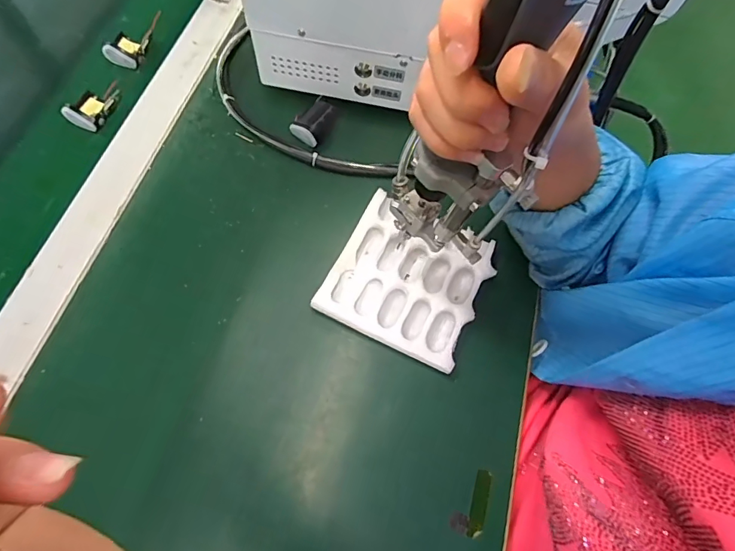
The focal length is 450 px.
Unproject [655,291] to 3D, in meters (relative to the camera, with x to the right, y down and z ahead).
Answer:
(0.177, 0.010, 0.279)

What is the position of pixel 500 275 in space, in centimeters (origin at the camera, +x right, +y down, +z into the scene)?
(12.4, 0.0, 42.3)

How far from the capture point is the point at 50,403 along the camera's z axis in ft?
1.124

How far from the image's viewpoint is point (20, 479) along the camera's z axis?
0.360 ft

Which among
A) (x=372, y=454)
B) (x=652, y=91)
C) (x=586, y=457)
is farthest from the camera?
(x=652, y=91)

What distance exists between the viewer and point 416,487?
13.90 inches

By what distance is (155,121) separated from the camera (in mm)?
474

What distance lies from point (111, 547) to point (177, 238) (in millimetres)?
315

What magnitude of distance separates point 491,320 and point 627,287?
12.8 cm

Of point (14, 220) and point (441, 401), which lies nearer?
point (441, 401)

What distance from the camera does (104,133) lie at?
0.478 metres

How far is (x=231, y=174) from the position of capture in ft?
1.495

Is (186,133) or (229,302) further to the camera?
(186,133)

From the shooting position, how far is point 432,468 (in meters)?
0.358

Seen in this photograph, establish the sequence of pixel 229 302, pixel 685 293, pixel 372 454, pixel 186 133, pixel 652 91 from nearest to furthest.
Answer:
1. pixel 685 293
2. pixel 372 454
3. pixel 229 302
4. pixel 186 133
5. pixel 652 91

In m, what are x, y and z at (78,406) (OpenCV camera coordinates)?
(-0.218, 0.099, 0.339)

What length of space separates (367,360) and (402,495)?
0.347 ft

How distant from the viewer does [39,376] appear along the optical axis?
0.364 meters

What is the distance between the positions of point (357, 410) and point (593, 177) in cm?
25.4

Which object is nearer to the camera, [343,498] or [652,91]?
[343,498]

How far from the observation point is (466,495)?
1.147 ft

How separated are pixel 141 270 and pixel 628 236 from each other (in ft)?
1.347

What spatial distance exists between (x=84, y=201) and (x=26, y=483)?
0.394 m
